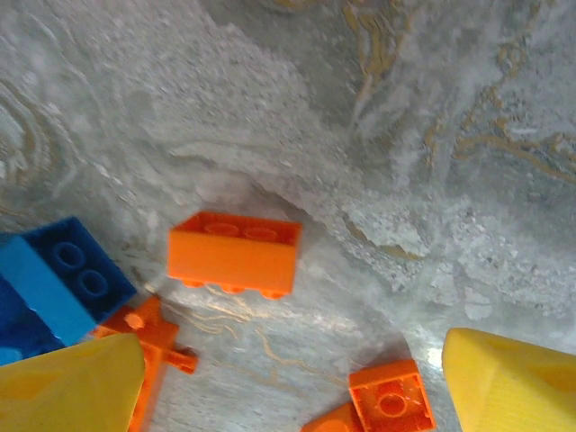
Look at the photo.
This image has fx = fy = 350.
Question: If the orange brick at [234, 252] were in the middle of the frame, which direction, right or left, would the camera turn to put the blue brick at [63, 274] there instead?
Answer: Left.

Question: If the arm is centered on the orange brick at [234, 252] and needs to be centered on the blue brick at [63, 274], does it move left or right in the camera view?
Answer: Left.

